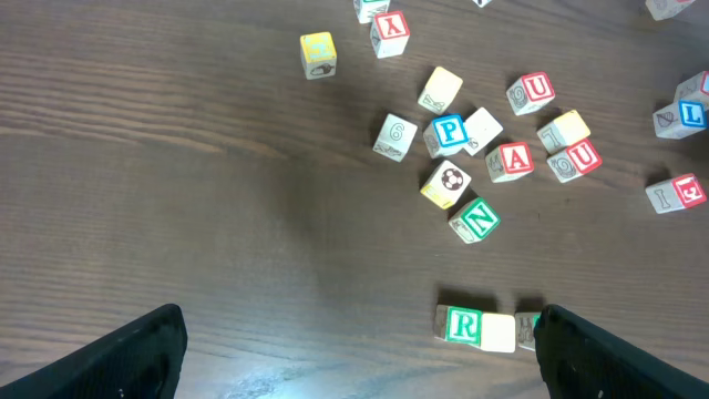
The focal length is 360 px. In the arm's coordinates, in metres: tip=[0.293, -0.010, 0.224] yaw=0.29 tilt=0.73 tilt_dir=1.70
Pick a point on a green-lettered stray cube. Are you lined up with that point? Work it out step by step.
Green-lettered stray cube: at (473, 222)
Going straight down, the gripper lands at: (319, 305)
Error right in the picture: about 0.133 m
Error up in the picture: about 0.073 m
Picture right, in the arm's axes = (cos(yaw), sin(yaw)) = (cos(0.29), sin(0.29)) = (0.958, 0.286)
Picture up, in the arm's axes = (-sin(yaw), cos(yaw)) = (-0.286, 0.958)
Move = error right * picture right + error up * picture up = 0.133 * (0.958, 0.286) + 0.073 * (-0.286, 0.958) = (0.107, 0.108) m
Goal = tip + move = (0.293, -0.010) + (0.107, 0.108) = (0.400, 0.098) m
Length of the move = sqrt(0.107^2 + 0.108^2) = 0.152 m
Lined up (within 0.02 m)? 0.152 >= 0.02, so no
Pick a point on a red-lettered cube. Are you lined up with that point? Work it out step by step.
Red-lettered cube: at (511, 164)
Going straight down, the gripper lands at: (319, 305)
Error right in the picture: about 0.174 m
Error up in the picture: about 0.129 m
Picture right, in the arm's axes = (cos(yaw), sin(yaw)) = (cos(0.29), sin(0.29)) = (0.958, 0.286)
Picture up, in the arm's axes = (-sin(yaw), cos(yaw)) = (-0.286, 0.958)
Move = error right * picture right + error up * picture up = 0.174 * (0.958, 0.286) + 0.129 * (-0.286, 0.958) = (0.130, 0.173) m
Goal = tip + move = (0.293, -0.010) + (0.130, 0.173) = (0.423, 0.163) m
Length of the move = sqrt(0.130^2 + 0.173^2) = 0.216 m
Lined up (within 0.02 m)? 0.216 >= 0.02, so no
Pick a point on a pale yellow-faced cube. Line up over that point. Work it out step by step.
Pale yellow-faced cube: at (318, 54)
Going straight down, the gripper lands at: (319, 305)
Error right in the picture: about -0.010 m
Error up in the picture: about 0.228 m
Picture right, in the arm's axes = (cos(yaw), sin(yaw)) = (cos(0.29), sin(0.29)) = (0.958, 0.286)
Picture up, in the arm's axes = (-sin(yaw), cos(yaw)) = (-0.286, 0.958)
Move = error right * picture right + error up * picture up = -0.010 * (0.958, 0.286) + 0.228 * (-0.286, 0.958) = (-0.075, 0.216) m
Goal = tip + move = (0.293, -0.010) + (-0.075, 0.216) = (0.218, 0.206) m
Length of the move = sqrt((-0.075)^2 + 0.216^2) = 0.229 m
Already lined up (within 0.02 m)? 0.229 >= 0.02, so no
